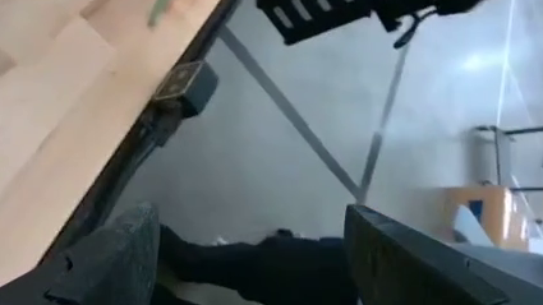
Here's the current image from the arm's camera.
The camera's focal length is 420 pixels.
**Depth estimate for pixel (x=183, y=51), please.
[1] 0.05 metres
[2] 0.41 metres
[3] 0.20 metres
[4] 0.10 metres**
2

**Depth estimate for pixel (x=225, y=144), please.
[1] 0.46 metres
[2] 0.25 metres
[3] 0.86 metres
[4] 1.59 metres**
4

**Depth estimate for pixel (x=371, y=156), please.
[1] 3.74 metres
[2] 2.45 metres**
2

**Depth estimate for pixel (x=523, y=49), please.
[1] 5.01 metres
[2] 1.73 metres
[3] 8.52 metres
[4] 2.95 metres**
1

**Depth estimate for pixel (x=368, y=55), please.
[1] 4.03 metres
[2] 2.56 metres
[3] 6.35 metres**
2

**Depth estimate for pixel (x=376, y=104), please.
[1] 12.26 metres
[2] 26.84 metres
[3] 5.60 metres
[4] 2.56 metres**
4

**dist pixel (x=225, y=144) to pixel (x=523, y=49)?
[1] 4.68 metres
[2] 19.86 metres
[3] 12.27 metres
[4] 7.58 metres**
1

